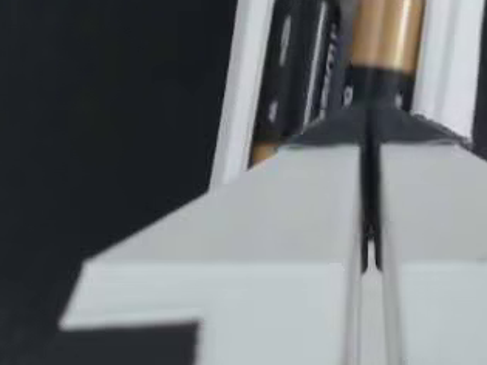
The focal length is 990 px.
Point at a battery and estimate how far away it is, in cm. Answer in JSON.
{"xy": [302, 42], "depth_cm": 20.4}
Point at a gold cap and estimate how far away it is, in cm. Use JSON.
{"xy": [391, 14], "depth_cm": 19.3}
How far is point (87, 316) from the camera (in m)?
0.063
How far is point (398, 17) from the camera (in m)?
0.193
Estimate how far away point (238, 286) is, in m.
0.065
